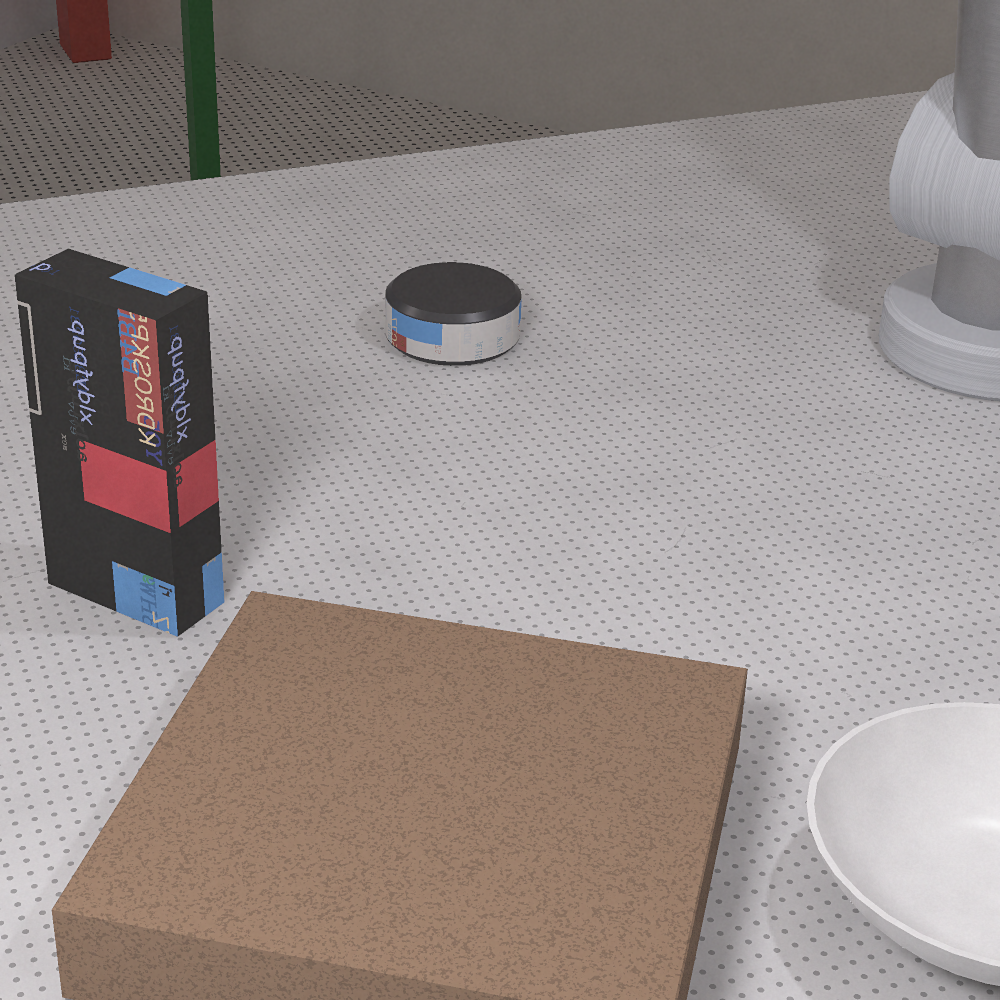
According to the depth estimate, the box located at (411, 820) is 76.1 cm from the camera.
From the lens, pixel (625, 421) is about 114.2 cm away.
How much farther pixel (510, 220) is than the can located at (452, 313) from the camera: 21.6 cm.
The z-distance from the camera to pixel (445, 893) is 72.6 cm.
